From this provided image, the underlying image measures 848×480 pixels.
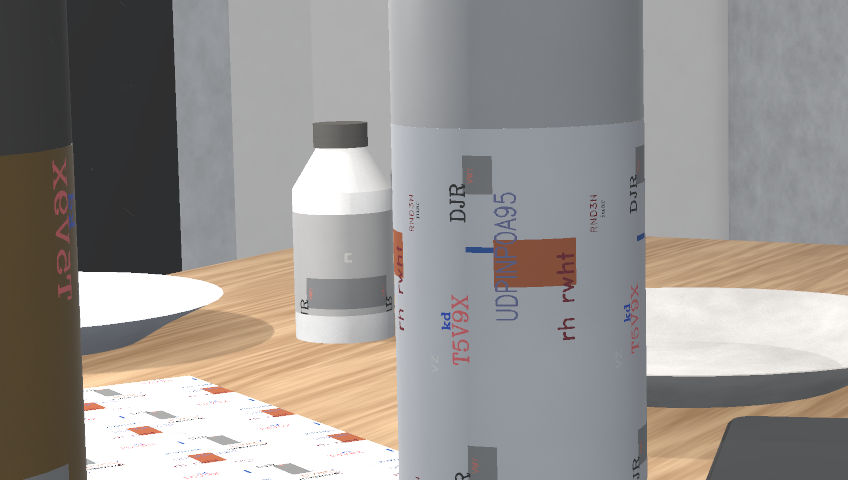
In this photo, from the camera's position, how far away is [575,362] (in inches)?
23.32

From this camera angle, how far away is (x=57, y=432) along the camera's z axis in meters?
0.476

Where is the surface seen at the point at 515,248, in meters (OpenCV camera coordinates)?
(0.026, 0.002, 0.585)

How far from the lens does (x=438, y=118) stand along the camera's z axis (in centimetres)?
59.0

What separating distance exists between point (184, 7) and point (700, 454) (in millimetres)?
2915

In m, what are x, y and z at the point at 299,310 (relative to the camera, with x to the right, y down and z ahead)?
(-0.068, 0.039, 1.130)

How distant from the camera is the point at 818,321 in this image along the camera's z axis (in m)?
1.070

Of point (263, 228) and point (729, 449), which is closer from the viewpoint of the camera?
point (729, 449)

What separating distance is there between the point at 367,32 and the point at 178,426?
3.664m

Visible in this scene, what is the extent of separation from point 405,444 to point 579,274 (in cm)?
7.7

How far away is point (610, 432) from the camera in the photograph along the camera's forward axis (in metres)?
0.601

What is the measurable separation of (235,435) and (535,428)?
12.59 inches

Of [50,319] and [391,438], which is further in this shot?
[391,438]

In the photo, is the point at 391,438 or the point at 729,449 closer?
the point at 729,449

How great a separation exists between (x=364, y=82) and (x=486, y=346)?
3.974 metres

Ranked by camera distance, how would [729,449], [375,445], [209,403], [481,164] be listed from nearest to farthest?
[481,164]
[729,449]
[375,445]
[209,403]

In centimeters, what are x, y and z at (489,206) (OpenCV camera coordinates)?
(1.9, -1.0, 58.5)

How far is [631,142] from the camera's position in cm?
60.0

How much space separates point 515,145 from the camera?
0.582 m

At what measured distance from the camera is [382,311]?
3.689 ft

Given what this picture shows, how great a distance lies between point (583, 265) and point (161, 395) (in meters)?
0.433

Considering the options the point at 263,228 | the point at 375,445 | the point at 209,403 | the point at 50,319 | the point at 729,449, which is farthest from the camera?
the point at 263,228

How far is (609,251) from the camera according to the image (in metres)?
0.595
